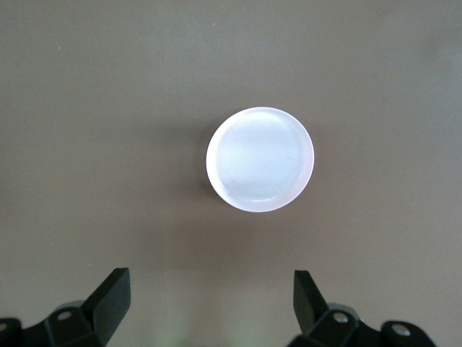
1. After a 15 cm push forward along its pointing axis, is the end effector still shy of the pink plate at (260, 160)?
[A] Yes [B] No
A
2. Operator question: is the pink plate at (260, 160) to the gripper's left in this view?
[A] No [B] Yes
A
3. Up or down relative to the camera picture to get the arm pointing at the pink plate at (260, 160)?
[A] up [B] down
A
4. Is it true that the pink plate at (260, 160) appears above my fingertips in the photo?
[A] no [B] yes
B
